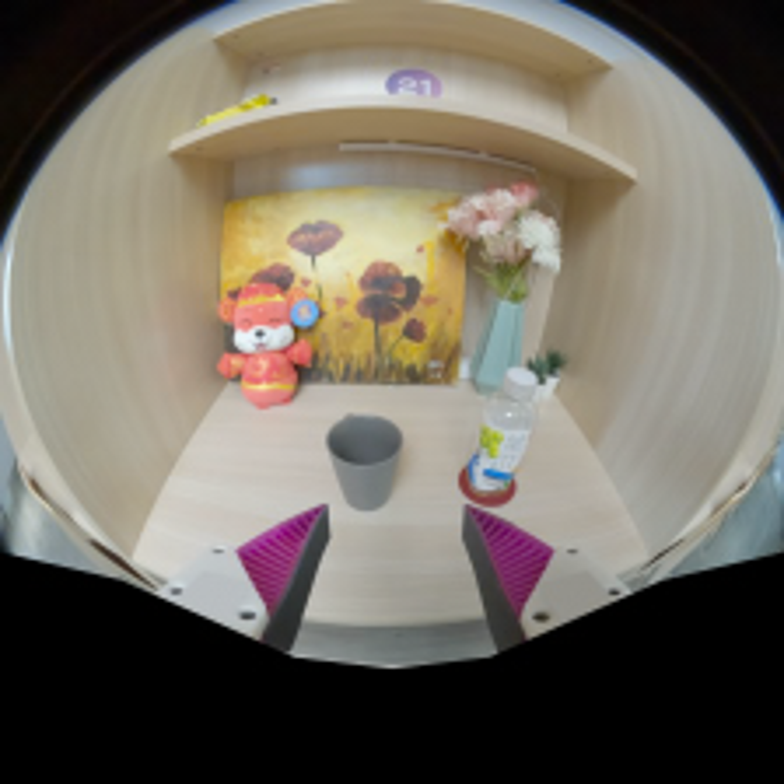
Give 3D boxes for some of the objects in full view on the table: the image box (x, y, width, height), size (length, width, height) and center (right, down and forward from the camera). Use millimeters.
1. gray cup: [326, 416, 76, 95]; [88, 88, 107]; [-38, 96, 375] mm

